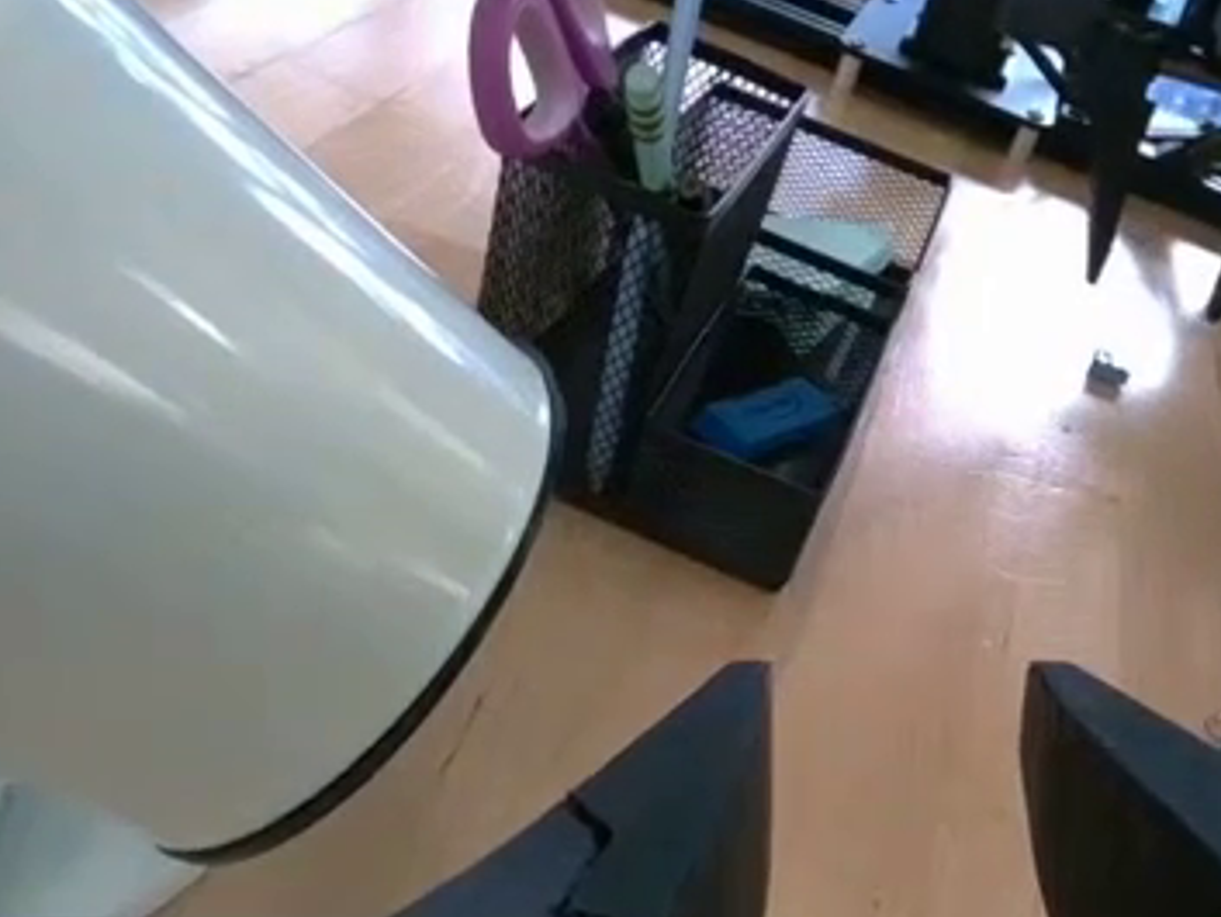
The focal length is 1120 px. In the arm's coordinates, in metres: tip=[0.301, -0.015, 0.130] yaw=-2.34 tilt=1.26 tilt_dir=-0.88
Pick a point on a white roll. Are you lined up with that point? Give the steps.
White roll: at (39, 410)
Where the gripper would land if it went straight down: below the picture
Error right in the picture: about -0.094 m
Error up in the picture: about 0.035 m
Picture right, in the arm's axes = (cos(yaw), sin(yaw)) = (cos(-2.34), sin(-2.34)) = (-0.696, -0.718)
Picture up, in the arm's axes = (-sin(yaw), cos(yaw)) = (0.718, -0.696)
Move = error right * picture right + error up * picture up = -0.094 * (-0.696, -0.718) + 0.035 * (0.718, -0.696) = (0.091, 0.043) m
New position = tip + move = (0.301, -0.015) + (0.091, 0.043) = (0.392, 0.028) m
Distance to move = sqrt(0.091^2 + 0.043^2) = 0.101 m
Lined up (within 0.02 m)? 0.101 >= 0.02, so no
